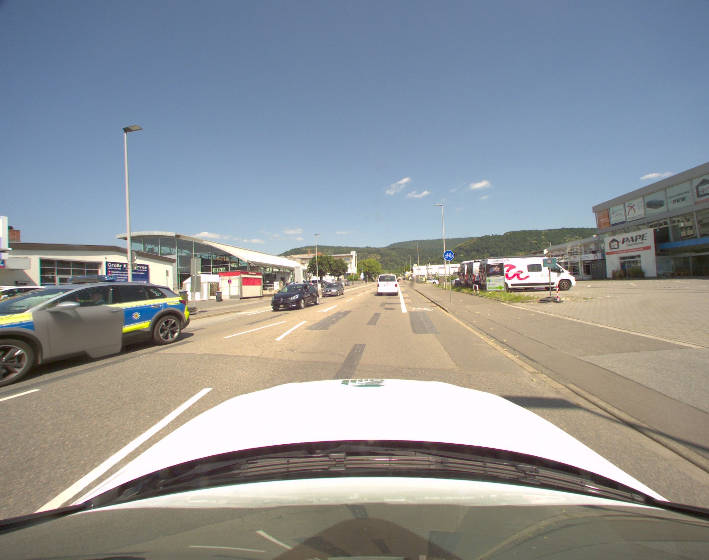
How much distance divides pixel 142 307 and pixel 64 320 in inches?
53.1

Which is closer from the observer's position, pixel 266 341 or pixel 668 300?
pixel 266 341

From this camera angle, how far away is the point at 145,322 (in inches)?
246

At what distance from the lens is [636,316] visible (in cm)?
753

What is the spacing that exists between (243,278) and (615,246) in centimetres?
4671

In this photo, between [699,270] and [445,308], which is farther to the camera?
[699,270]

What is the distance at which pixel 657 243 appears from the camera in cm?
3083

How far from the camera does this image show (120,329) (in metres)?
5.76

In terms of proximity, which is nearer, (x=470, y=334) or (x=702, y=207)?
(x=470, y=334)

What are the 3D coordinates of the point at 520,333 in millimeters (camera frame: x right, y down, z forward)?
(4264, 1436, 7029)

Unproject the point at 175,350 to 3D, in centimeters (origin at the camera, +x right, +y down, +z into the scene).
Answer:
(-422, 164, 609)

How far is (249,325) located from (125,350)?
3814 millimetres

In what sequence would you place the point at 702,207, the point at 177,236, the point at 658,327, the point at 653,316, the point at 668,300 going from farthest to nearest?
1. the point at 177,236
2. the point at 702,207
3. the point at 668,300
4. the point at 653,316
5. the point at 658,327

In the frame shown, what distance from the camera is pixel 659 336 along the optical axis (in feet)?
17.9

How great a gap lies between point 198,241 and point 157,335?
39850mm

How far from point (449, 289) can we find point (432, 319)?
686 inches

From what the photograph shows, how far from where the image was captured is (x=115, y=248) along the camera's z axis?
974 inches

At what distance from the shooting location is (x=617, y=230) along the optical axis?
127 feet

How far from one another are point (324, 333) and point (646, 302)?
12.1m

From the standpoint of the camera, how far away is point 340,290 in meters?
27.7

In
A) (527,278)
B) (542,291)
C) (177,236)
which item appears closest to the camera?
(542,291)

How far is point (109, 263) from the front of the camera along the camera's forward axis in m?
24.3

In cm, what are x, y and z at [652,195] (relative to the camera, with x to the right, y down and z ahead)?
(3410, -953, 3084)
